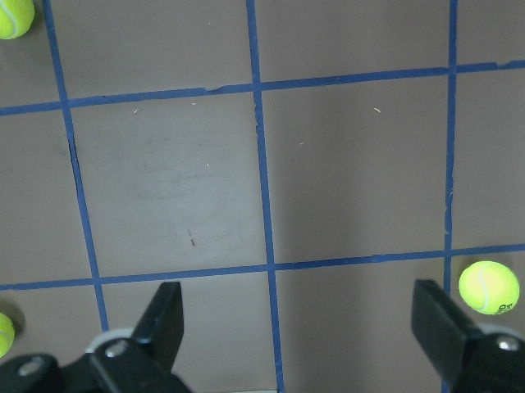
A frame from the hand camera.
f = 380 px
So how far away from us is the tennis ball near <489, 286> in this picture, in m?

That's 0.467 m.

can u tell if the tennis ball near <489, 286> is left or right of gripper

Confirmed: right.

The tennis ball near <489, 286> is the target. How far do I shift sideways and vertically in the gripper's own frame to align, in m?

Move 0.251 m to the right and 0.134 m down.

